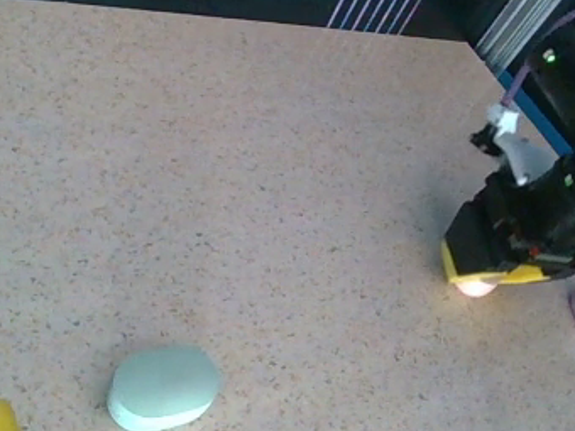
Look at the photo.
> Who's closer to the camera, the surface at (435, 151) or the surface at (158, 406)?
The surface at (158, 406)
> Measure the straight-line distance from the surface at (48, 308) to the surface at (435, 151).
Around 0.415 m
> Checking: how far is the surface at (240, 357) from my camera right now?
Around 0.420 m
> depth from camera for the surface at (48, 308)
Around 0.389 m
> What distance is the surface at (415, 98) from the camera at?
Around 0.714 m
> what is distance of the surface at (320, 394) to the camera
Around 0.425 m
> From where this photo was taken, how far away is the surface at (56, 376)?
Around 0.366 m
